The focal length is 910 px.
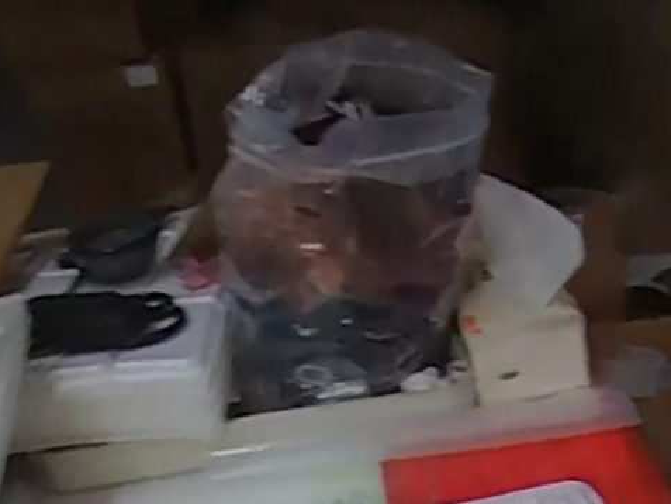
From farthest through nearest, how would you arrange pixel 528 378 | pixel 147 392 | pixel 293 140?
pixel 528 378 → pixel 147 392 → pixel 293 140

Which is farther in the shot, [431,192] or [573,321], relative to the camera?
[573,321]

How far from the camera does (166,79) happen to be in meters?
1.917

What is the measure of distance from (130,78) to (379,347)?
4.535 feet

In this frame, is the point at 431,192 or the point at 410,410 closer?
the point at 431,192

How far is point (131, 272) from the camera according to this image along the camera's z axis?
816 millimetres

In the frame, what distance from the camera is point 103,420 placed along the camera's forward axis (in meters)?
0.665

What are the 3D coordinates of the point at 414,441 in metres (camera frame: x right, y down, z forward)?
(0.060, 0.143, 0.690)

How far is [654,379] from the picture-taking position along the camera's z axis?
1353 millimetres

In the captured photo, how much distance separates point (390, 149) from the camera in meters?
0.593

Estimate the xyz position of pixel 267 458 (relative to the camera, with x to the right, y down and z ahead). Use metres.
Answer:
(-0.050, 0.153, 0.676)

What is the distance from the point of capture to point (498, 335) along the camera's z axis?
0.716 metres

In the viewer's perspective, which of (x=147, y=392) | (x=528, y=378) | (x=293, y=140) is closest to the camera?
(x=293, y=140)

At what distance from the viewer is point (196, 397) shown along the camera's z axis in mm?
657

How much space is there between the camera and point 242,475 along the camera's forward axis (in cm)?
67.4

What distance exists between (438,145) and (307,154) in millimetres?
85

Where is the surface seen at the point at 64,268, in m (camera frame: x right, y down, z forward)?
(-0.260, 0.015, 0.863)

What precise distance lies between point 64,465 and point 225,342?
0.515 ft

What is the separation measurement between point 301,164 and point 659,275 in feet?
3.990

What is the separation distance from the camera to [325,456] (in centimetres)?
67.9

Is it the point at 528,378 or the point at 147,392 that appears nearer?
the point at 147,392

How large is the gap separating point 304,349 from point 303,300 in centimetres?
4.4

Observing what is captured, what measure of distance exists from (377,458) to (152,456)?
169mm
